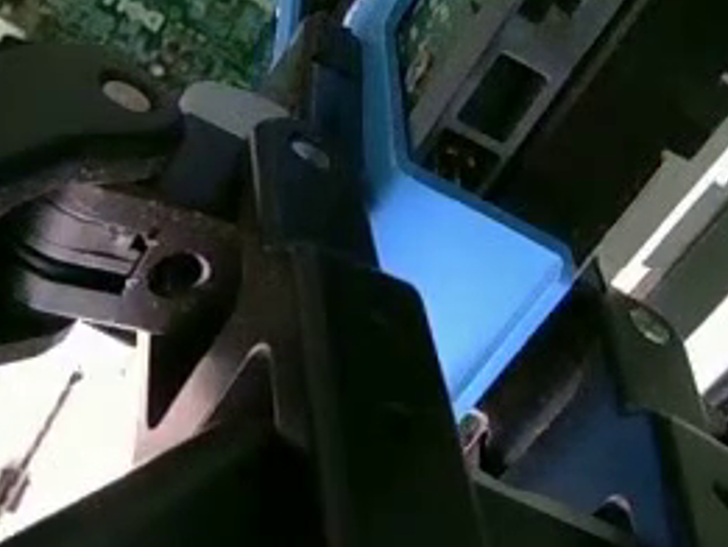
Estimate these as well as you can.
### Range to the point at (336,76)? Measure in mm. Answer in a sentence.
In this image, the depth of the point at (336,76) is roughly 148 mm.

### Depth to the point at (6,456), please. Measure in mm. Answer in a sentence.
The point at (6,456) has a depth from the camera of 579 mm.

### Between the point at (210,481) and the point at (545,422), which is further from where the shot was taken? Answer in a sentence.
Between the point at (545,422) and the point at (210,481), the one lying at greater depth is the point at (545,422).

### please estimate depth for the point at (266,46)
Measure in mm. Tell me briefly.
The point at (266,46) is at a depth of 440 mm.

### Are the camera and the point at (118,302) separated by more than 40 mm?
Yes

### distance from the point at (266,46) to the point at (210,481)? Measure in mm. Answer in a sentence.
The estimated distance from the point at (210,481) to the point at (266,46) is 376 mm.

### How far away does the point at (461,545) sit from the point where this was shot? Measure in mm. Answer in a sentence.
The z-distance from the camera to the point at (461,545) is 76 mm.

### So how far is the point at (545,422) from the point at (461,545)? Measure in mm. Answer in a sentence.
The direct distance between the point at (545,422) and the point at (461,545) works out to 54 mm.

